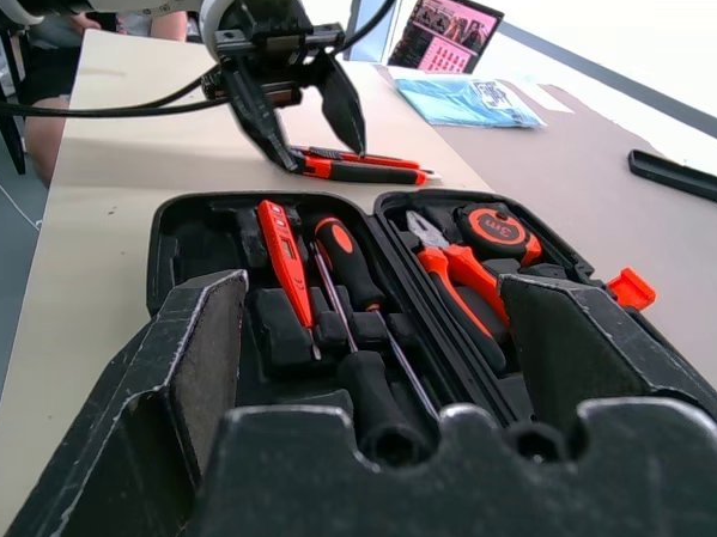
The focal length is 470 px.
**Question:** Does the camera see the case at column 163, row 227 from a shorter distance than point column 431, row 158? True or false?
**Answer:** True.

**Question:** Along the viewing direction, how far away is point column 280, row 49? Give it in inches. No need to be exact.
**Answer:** 12 in.

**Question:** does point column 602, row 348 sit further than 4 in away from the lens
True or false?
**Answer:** False.

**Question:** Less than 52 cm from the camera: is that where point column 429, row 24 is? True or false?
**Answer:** False.

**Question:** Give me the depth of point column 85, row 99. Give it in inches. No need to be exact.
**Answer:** 18 in.

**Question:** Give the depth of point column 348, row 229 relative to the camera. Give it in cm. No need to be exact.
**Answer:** 34 cm.

